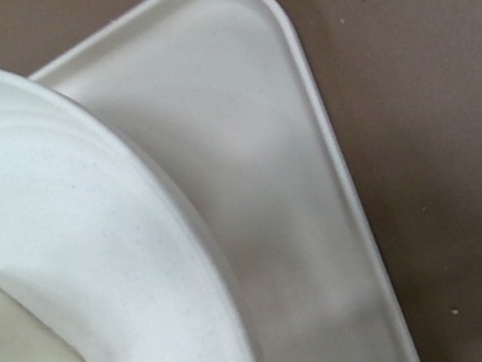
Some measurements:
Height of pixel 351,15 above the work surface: 0.00 m
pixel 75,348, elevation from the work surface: 0.05 m
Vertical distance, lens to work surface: 0.19 m
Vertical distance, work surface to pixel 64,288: 0.06 m
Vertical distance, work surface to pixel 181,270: 0.05 m
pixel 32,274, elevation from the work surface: 0.06 m
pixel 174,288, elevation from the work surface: 0.05 m
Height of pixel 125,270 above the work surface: 0.05 m
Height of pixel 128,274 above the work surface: 0.05 m
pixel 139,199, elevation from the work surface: 0.05 m
